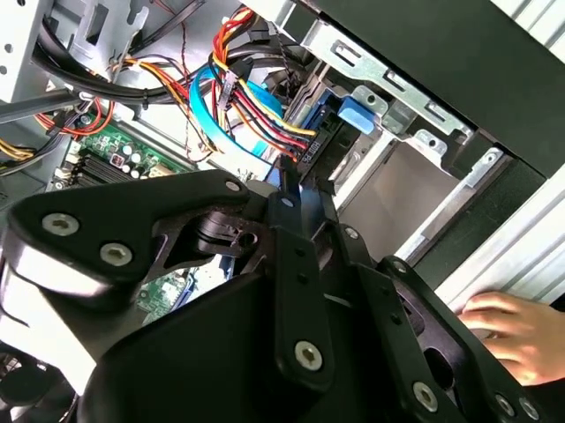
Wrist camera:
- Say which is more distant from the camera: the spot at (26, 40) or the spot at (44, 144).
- Between the spot at (26, 40) and the spot at (44, 144), the object deeper in the scene is the spot at (44, 144).
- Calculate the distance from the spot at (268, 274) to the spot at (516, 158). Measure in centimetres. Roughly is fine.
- The actual distance between the spot at (268, 274) and the spot at (516, 158) is close to 13 cm.
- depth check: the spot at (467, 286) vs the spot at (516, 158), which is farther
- Between the spot at (467, 286) and the spot at (516, 158), the more distant from the lens is the spot at (467, 286).
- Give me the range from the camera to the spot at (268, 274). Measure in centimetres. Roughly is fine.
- In camera coordinates, the spot at (268, 274) has a depth of 9 cm.
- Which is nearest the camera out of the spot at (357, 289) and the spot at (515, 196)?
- Of the spot at (357, 289) and the spot at (515, 196), the one in front from the camera's view is the spot at (357, 289).
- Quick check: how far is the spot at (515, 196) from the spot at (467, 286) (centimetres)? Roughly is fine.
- The spot at (515, 196) and the spot at (467, 286) sit about 27 cm from each other.
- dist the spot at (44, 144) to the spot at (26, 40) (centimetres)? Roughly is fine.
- Between the spot at (44, 144) and the spot at (26, 40), the distance is 21 cm.
